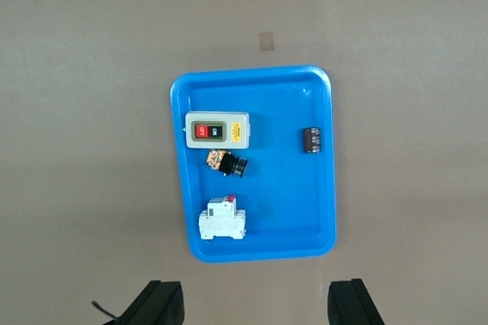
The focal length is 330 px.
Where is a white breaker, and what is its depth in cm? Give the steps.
Location: (222, 222)
Edges: (199, 217), (245, 217)
Span in pixels = 245 - 199 = 46 px
Real span ≈ 8.0 cm
Depth = focal length × real span / span in pixels = 330 × 8.0 / 46 = 57.4 cm
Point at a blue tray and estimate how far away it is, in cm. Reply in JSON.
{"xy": [326, 177], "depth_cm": 57.7}
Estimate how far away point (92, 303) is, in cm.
65.0
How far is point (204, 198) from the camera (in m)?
0.61
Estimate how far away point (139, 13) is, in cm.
54.3
